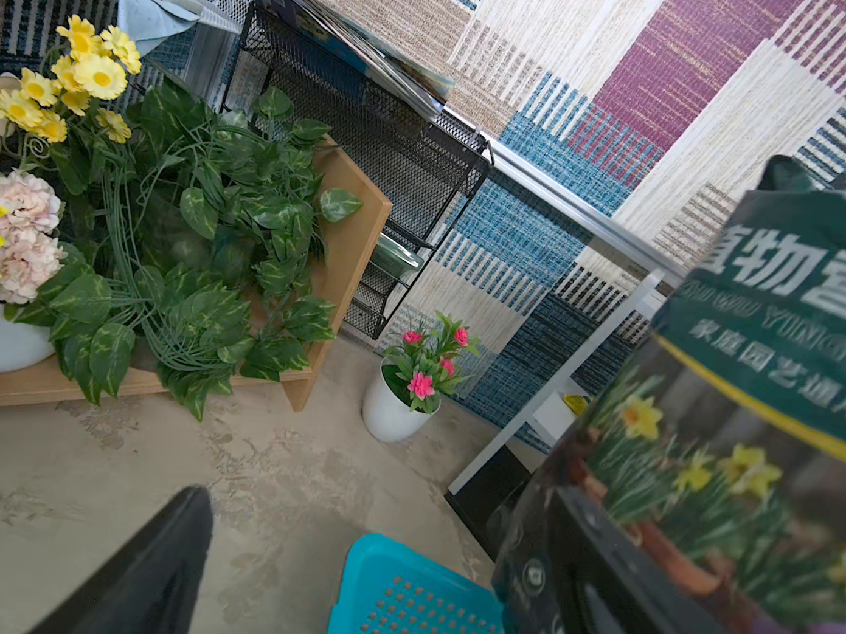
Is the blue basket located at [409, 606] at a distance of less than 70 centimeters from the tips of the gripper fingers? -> Yes.
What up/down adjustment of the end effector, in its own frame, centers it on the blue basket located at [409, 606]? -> 29.5 centimeters down.
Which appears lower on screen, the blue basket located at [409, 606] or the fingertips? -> The blue basket located at [409, 606].
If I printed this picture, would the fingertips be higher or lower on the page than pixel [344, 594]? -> Higher.
